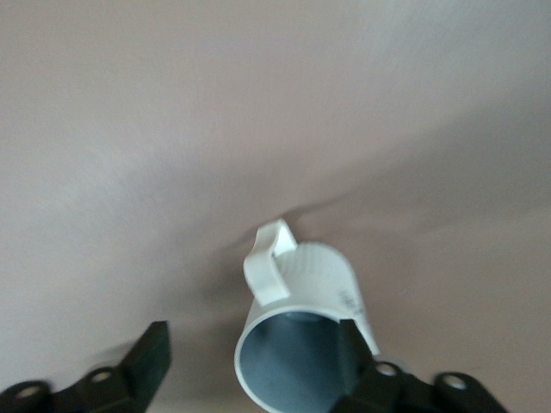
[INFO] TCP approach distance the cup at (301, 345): 0.065 m
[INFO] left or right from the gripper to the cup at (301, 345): Right
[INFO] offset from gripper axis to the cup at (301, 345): Right: 0.028 m, down: 0.045 m
